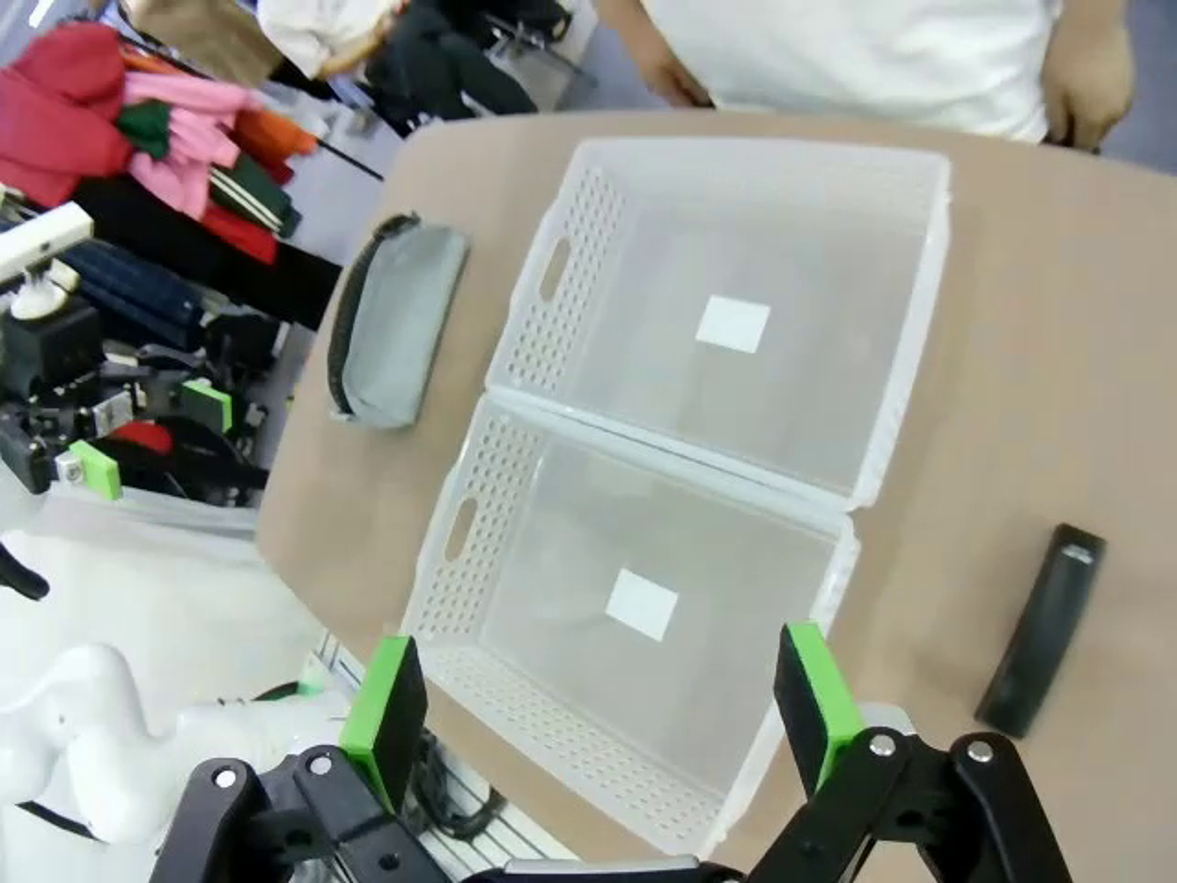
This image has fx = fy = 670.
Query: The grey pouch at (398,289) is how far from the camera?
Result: It's about 64.0 centimeters away.
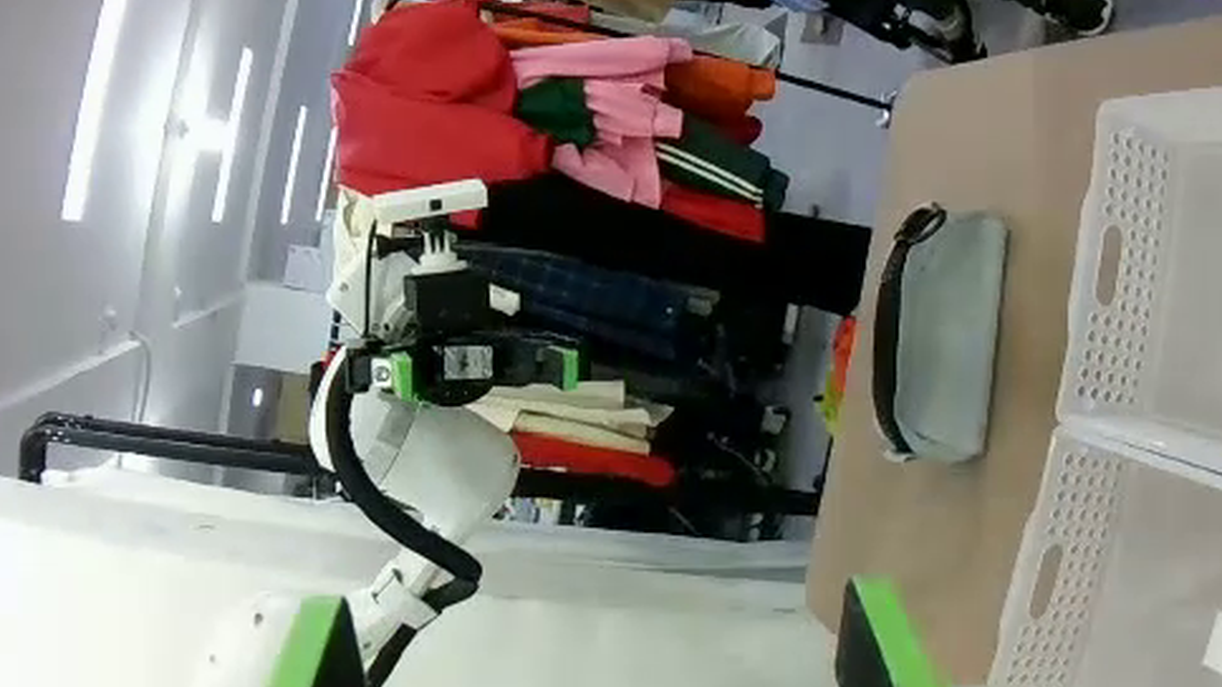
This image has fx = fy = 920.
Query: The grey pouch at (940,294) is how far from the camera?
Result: It's about 74.0 centimeters away.
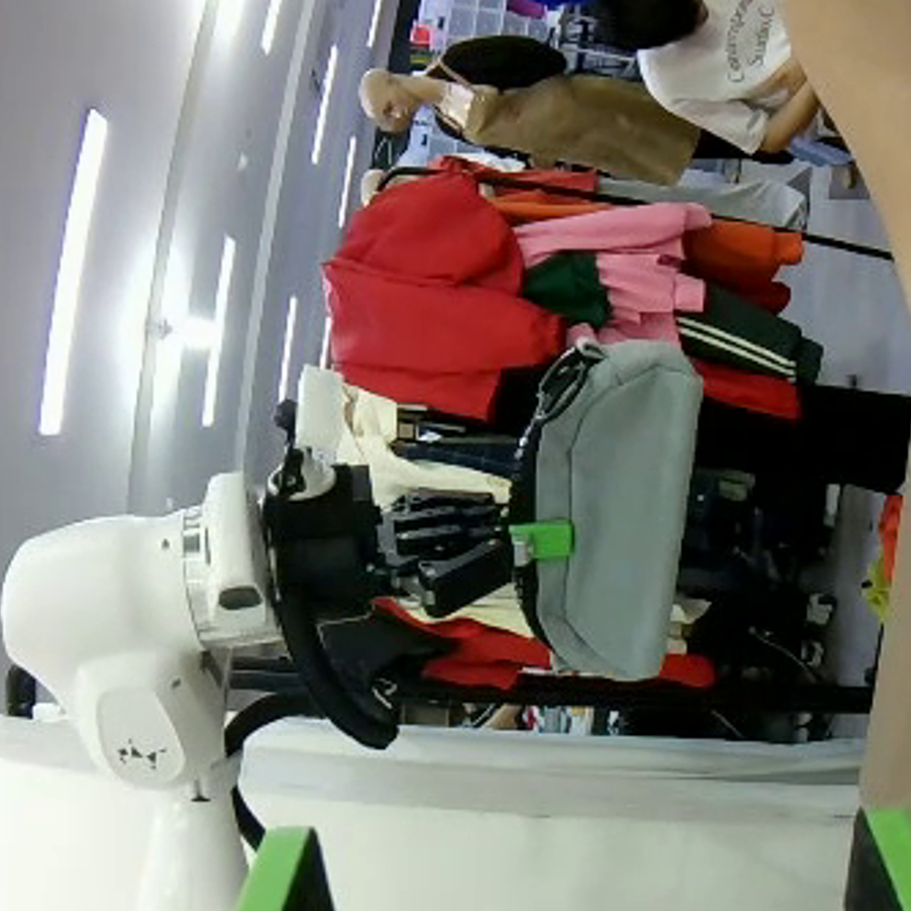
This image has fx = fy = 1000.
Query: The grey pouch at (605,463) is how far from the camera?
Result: It's about 58.4 centimeters away.
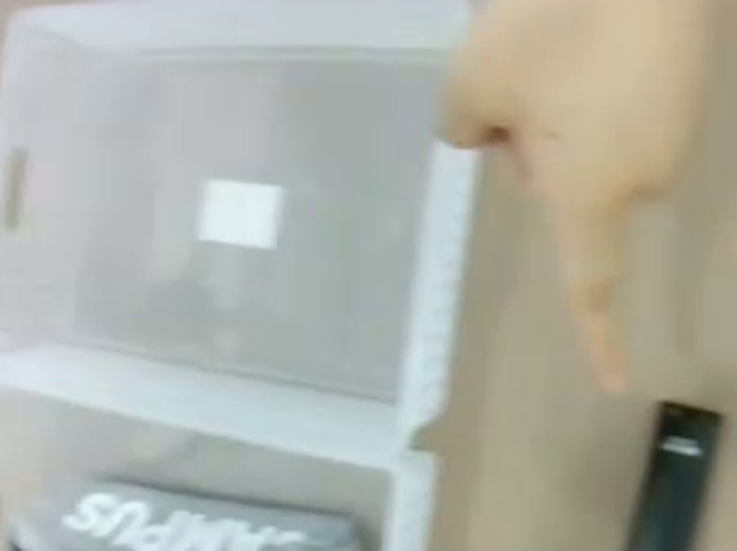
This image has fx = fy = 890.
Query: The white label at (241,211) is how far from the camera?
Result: It's about 49.1 centimeters away.
